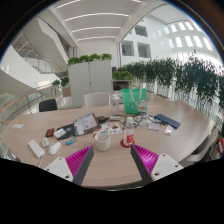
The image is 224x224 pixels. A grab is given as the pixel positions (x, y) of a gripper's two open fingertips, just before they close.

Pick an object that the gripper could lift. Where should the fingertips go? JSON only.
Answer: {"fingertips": [[94, 143], [110, 143]]}

